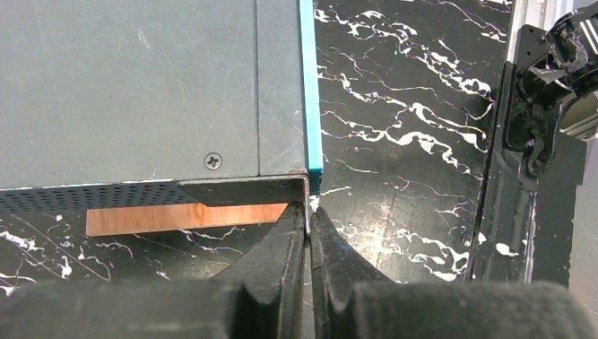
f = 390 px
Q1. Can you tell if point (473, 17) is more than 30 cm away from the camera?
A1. yes

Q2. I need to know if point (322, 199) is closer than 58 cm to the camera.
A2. yes

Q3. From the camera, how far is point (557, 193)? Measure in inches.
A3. around 19.0 in

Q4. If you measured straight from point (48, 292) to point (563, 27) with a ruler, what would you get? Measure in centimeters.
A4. around 51.8 cm

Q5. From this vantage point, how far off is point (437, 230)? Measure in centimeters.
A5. around 45.3 cm

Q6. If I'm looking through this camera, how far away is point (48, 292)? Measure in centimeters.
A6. around 3.4 cm

